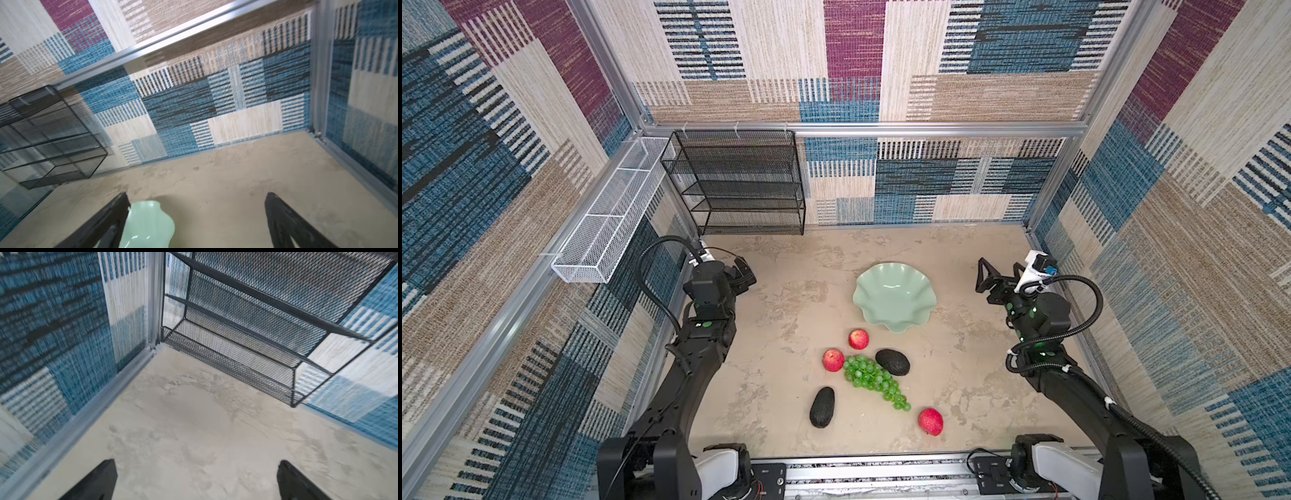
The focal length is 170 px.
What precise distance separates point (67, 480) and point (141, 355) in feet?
1.044

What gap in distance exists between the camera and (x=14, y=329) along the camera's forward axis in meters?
0.204

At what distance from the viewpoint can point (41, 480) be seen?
0.811ft

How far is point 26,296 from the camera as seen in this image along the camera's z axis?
201mm

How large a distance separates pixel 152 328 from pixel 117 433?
12.07 inches

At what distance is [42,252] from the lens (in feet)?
0.652

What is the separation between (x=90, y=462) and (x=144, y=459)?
85mm

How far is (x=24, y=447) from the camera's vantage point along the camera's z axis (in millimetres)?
278

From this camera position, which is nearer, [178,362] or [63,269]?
[63,269]

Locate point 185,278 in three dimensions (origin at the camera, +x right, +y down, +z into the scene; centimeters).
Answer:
(-3.3, -22.1, 39.9)

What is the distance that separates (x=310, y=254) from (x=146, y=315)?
0.398 metres

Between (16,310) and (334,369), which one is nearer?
(16,310)

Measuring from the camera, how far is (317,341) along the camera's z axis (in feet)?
1.289

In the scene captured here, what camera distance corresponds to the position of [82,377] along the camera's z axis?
343 millimetres

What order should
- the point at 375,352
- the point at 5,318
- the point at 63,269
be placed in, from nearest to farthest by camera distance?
the point at 5,318 < the point at 63,269 < the point at 375,352

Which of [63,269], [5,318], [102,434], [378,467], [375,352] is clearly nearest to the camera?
[5,318]

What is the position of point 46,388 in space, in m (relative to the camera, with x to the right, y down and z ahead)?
(-0.256, 0.020, 0.276)

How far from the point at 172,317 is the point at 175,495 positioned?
15.21 inches

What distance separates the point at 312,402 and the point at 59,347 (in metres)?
0.614

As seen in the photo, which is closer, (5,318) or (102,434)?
(5,318)

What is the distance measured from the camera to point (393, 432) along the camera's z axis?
0.464m

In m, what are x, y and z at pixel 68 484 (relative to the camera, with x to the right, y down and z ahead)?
(-0.199, 0.155, 0.252)

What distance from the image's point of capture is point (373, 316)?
0.339 meters
